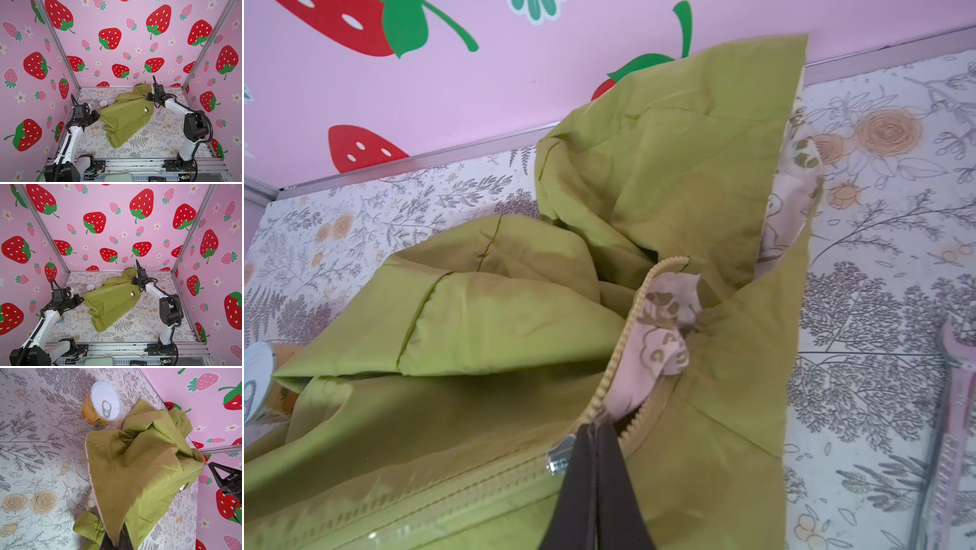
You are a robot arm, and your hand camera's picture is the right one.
Going by depth from the camera, is point (459, 67) the nearer one relative to point (835, 354)? Yes or no?

No.

What depth does the camera see point (855, 350) at, in inches?

8.0

Point (534, 211) is less than 20 in from camera, true? Yes or no?

Yes.

Depth of point (278, 291) from the viewer, in inches?

16.7

What distance separates point (278, 291) from point (842, 463), in inches?

26.2

I'd like the distance from the camera to point (949, 249). Give it in inches.

8.0

How far is point (842, 463) from me, looking through this camera, in inches?

7.5

